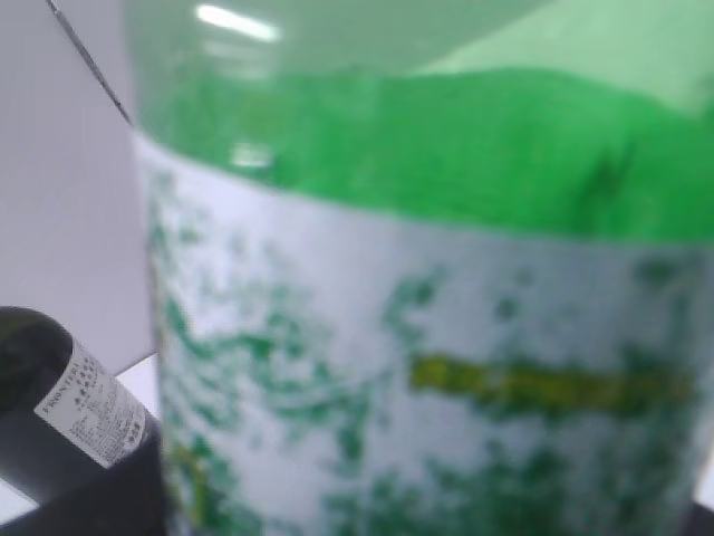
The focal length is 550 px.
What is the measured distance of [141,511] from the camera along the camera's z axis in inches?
2.57

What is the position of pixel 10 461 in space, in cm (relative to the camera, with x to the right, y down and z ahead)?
(-14.1, 8.4, 22.2)

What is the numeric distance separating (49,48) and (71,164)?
71 mm

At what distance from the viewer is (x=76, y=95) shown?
0.341 meters

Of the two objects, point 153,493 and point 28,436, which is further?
point 28,436

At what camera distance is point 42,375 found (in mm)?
221

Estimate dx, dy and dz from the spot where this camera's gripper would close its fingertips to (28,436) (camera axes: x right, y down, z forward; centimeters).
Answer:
(-13.5, 4.1, 10.1)

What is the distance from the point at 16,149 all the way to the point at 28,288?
0.095 m

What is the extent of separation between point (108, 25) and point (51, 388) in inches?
8.69

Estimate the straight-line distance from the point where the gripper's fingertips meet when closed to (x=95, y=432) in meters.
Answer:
0.171

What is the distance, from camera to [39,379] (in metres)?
0.220

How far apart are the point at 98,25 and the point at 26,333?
20.1 cm

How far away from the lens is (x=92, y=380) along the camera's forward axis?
0.794ft

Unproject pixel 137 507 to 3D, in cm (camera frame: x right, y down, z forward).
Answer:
(-2.7, 3.1, 6.6)

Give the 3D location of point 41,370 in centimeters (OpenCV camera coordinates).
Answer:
(-12.8, 4.7, 22.1)

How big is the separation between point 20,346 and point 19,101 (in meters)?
0.184

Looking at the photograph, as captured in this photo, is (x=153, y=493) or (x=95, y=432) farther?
(x=95, y=432)

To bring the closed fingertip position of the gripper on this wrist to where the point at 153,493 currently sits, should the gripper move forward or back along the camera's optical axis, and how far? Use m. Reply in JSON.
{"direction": "back", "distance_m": 0.050}

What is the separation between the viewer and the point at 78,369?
237 millimetres

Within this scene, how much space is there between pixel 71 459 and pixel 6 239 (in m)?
0.193

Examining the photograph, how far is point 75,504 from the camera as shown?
0.219 feet

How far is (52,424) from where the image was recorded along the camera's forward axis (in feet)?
0.736

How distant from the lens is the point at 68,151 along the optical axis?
1.159 feet
